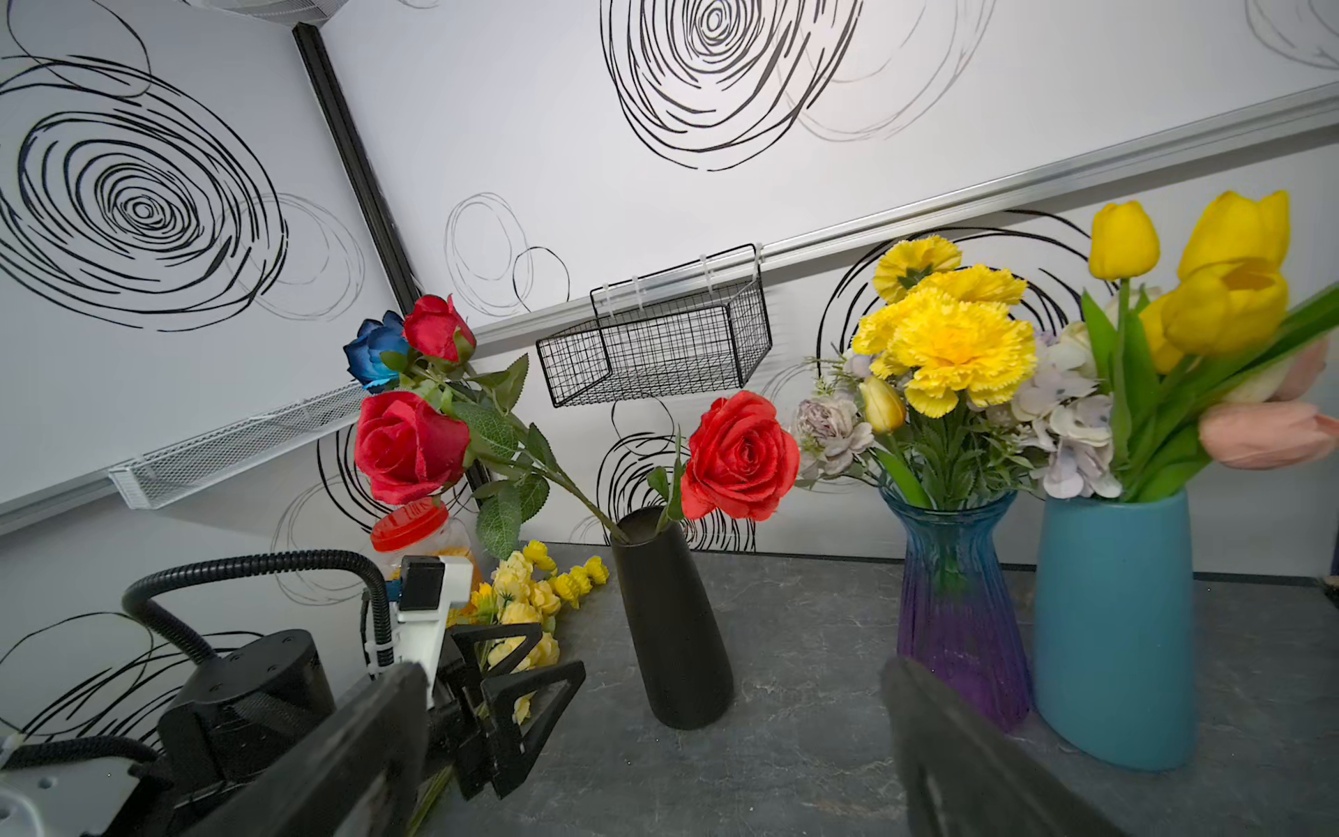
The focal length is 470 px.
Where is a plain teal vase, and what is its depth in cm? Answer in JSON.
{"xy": [1113, 637], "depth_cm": 33.9}
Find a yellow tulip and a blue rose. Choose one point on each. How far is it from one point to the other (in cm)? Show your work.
Yellow tulip: pixel (886, 411), depth ≈ 37.6 cm
Blue rose: pixel (379, 335), depth ≈ 40.2 cm
Difference across the image ≈ 42.8 cm
Depth difference = 40.2 - 37.6 = 2.6 cm
Distance = √(difference across the image² + depth difference²) = √(42.8² + 2.6²) = 42.9 cm
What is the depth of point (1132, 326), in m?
0.251
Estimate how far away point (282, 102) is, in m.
0.765
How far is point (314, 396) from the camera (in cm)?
76.9
